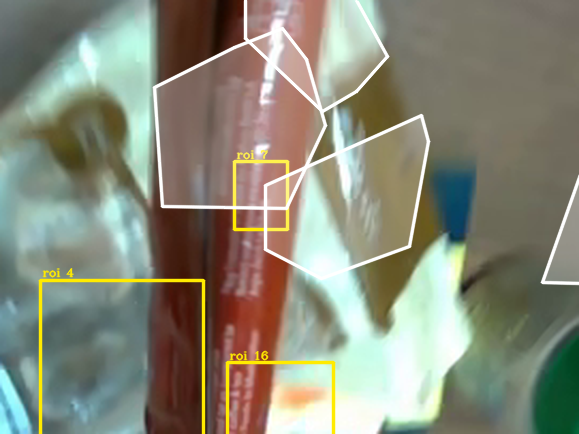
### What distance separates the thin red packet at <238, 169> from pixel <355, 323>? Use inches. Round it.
5 inches

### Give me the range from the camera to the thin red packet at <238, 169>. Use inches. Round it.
3 inches

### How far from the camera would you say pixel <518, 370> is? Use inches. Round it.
10 inches

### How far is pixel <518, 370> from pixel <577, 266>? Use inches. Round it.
3 inches

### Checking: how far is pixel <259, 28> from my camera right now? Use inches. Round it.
3 inches

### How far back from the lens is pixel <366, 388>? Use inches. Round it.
9 inches

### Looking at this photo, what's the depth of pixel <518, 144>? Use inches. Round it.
11 inches

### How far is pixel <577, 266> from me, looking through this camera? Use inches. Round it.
12 inches

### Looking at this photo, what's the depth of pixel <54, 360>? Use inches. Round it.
8 inches

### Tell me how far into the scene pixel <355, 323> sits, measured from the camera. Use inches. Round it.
8 inches

